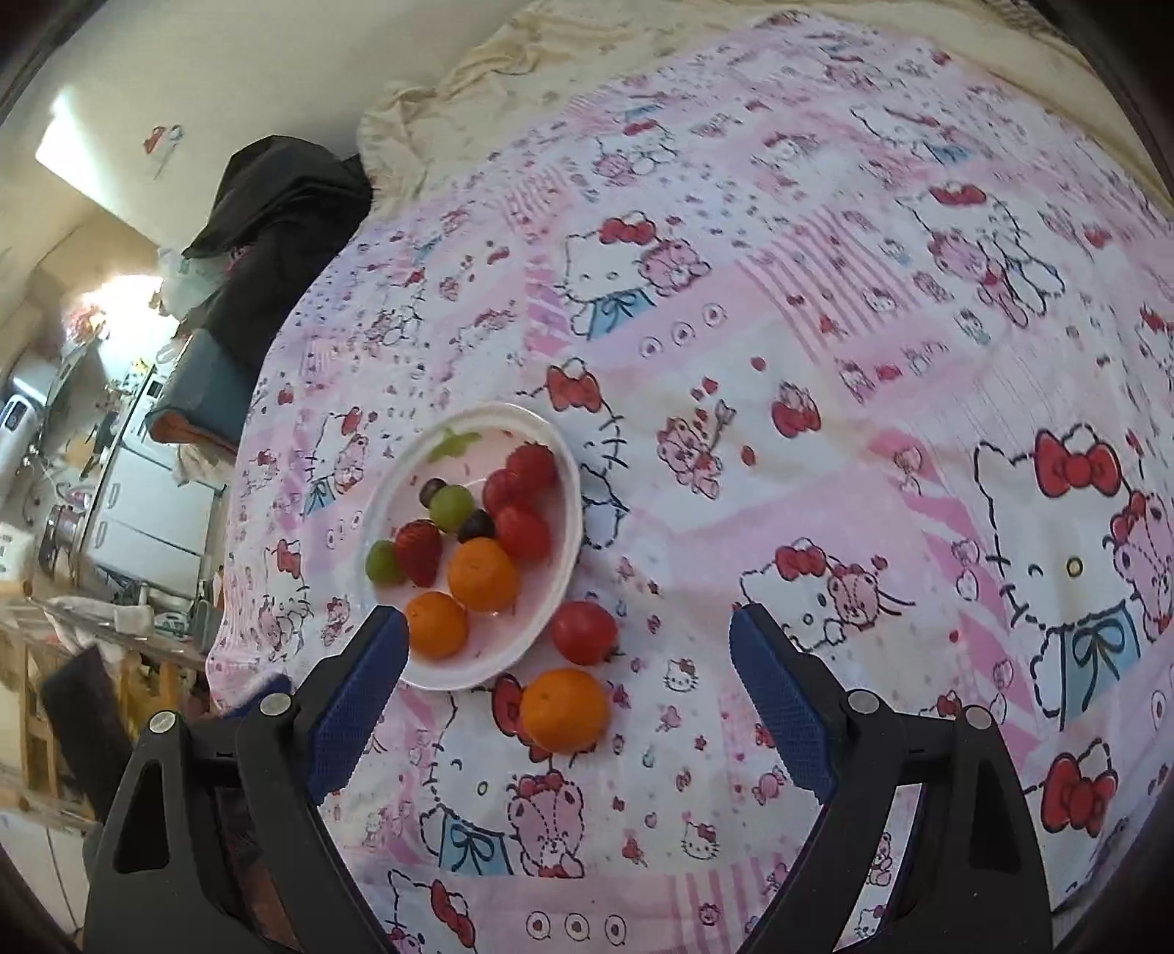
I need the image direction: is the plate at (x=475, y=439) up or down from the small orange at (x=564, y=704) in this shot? up
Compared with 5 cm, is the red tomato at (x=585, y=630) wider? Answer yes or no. no
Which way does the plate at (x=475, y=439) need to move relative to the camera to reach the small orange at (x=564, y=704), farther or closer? closer
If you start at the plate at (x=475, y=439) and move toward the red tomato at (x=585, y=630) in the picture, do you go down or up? down
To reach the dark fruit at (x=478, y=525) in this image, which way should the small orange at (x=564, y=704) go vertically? up
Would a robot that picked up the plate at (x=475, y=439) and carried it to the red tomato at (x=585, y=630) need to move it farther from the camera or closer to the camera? closer
